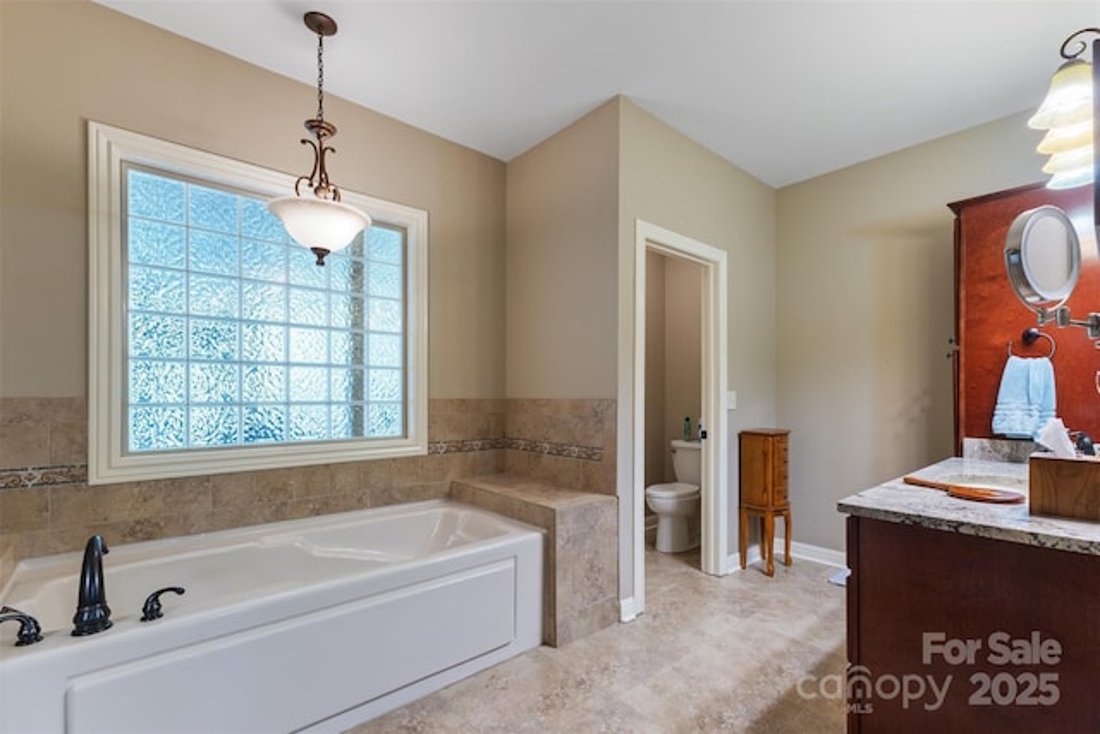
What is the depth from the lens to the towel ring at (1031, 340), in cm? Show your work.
Edges: (1007, 343), (1056, 347)
True size parallel to the image plane ≈ 21.6 cm
Size in the image = √((1056 - 1007)² + (347 - 343)²) = 49 px
Focal length ≈ 480 px
Depth = focal length × true size / size in the image = 480 × 21.6 / 49 = 211.6 cm
